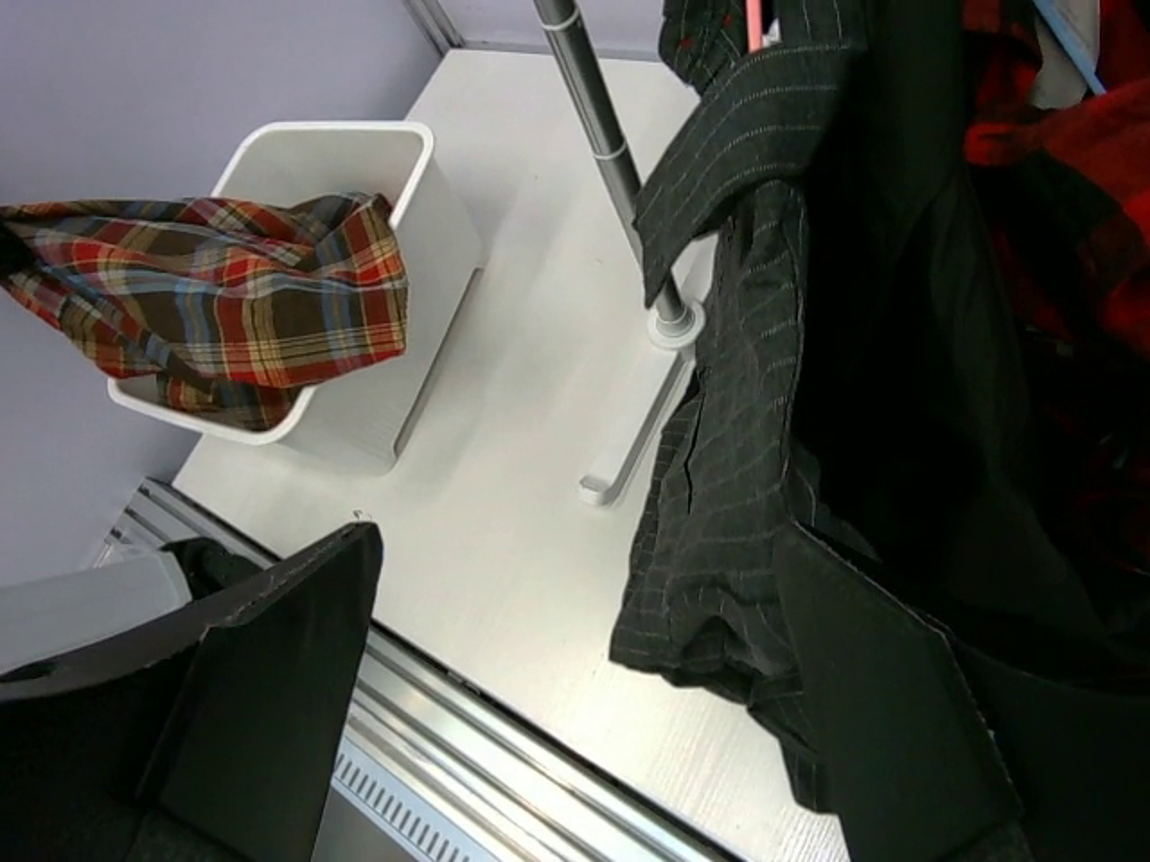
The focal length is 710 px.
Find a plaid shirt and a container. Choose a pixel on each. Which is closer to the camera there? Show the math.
Plaid shirt: pixel (245, 304), depth: about 54.6 cm
Container: pixel (345, 422), depth: about 64.7 cm
Depths: 54.6 < 64.7
Answer: plaid shirt
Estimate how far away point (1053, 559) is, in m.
0.237
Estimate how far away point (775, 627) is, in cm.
24.1
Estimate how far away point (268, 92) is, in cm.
84.9
